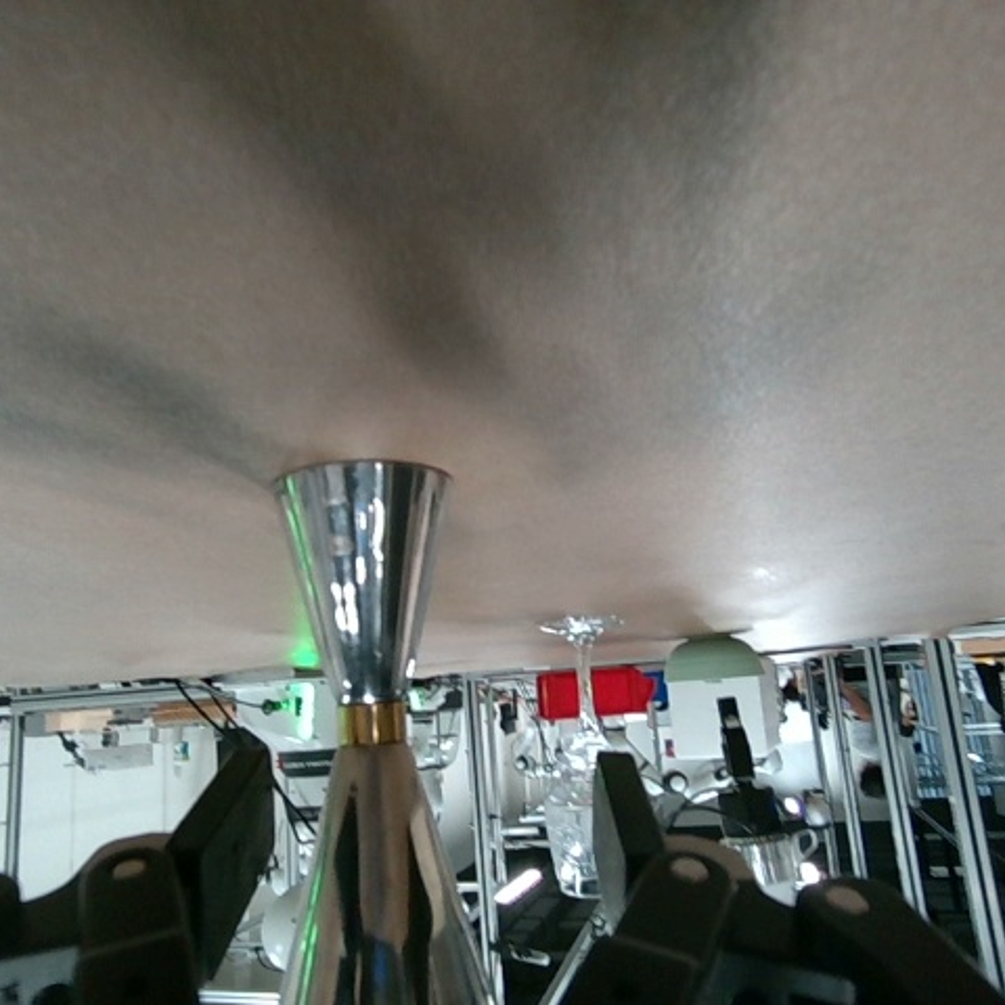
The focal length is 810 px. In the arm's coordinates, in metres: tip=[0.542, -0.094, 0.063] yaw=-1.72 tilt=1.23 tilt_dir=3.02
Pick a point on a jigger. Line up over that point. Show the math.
Jigger: pixel (384, 936)
Where the gripper would land: (421, 691)
Error right in the picture ≈ -0.008 m
Error up in the picture ≈ 0.020 m (measured parallel to the ground, though from here the point appears below the landing spot)
Picture right, in the arm's axes = (cos(yaw), sin(yaw)) = (cos(-1.72), sin(-1.72)) = (-0.149, -0.989)
Picture up, in the arm's axes = (-sin(yaw), cos(yaw)) = (0.989, -0.149)
Move = error right · picture right + error up · picture up = -0.008 · (-0.149, -0.989) + 0.020 · (0.989, -0.149) = (0.021, 0.005) m
Goal = tip + move = (0.542, -0.094) + (0.021, 0.005) = (0.563, -0.089) m
Distance to move = √(0.021² + 0.005²) = 0.022 m
Lined up already (within 0.02 m)? 0.022 ≥ 0.02, so no
